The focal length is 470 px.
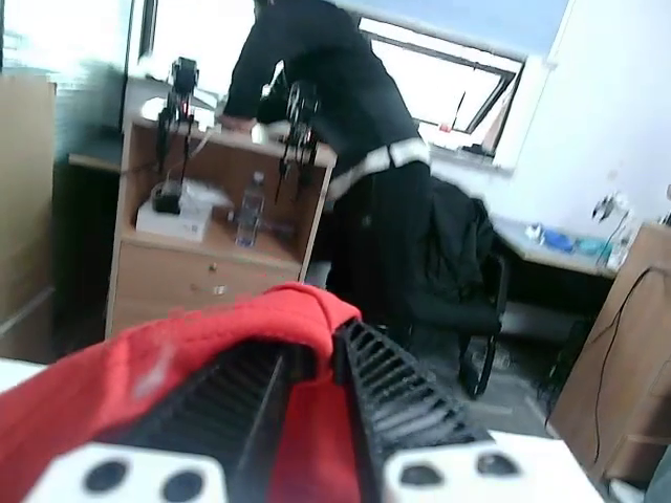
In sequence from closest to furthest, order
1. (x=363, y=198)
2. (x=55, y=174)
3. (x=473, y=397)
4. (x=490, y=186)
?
(x=363, y=198)
(x=55, y=174)
(x=473, y=397)
(x=490, y=186)

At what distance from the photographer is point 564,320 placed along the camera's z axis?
2319 mm

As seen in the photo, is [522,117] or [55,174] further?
[522,117]

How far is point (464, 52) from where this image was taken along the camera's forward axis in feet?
6.972

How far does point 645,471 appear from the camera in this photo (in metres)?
1.665

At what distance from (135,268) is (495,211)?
5.638 feet

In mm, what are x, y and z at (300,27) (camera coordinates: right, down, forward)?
(-117, -572, 1211)

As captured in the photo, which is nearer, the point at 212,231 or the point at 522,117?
the point at 212,231

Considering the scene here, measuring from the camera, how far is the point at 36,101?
4.654 feet

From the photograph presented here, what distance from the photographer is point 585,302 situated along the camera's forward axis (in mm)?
2256

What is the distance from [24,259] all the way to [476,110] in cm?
191.5

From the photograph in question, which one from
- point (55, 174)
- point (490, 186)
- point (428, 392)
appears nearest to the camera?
point (428, 392)

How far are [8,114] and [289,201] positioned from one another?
81.9 cm

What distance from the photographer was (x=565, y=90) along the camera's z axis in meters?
2.207

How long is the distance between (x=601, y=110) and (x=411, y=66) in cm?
93.8

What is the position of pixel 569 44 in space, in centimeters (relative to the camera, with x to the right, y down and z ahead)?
(100.6, -93.3, 213.4)

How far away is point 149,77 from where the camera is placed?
2.006 m

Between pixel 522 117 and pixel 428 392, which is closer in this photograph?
pixel 428 392

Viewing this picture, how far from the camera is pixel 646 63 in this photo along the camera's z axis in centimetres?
219.0

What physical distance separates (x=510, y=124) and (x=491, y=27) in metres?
0.438

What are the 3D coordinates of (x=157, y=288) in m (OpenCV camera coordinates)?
(-0.563, 0.110, 1.418)

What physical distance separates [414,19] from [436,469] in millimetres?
2223

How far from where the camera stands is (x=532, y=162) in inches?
91.31
